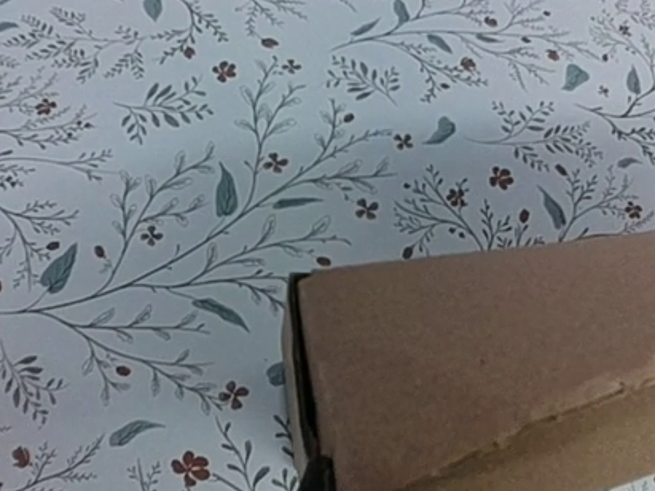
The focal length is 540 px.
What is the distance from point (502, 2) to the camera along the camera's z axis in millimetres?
397

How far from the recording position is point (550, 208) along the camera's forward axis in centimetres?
33.6

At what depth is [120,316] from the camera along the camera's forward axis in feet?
0.951

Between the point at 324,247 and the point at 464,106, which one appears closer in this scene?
the point at 324,247

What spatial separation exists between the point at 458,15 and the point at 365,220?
7.59 inches

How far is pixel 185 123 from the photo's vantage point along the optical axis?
33.4 cm

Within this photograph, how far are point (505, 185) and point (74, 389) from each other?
289 millimetres

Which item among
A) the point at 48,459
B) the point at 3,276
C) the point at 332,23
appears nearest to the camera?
the point at 48,459

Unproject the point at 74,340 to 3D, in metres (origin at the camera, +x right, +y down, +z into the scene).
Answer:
(-0.143, 0.055, 0.283)

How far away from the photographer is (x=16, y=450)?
25.7 centimetres

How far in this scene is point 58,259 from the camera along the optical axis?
29.7 centimetres

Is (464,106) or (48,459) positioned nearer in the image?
(48,459)

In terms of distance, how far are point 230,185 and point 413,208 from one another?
0.367 feet

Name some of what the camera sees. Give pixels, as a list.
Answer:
- box [550,351]

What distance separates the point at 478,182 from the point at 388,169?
60 mm

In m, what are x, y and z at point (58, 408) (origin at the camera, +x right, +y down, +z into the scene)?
(-0.149, 0.093, 0.268)

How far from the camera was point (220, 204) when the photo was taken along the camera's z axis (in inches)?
12.51

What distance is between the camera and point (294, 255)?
0.311 m
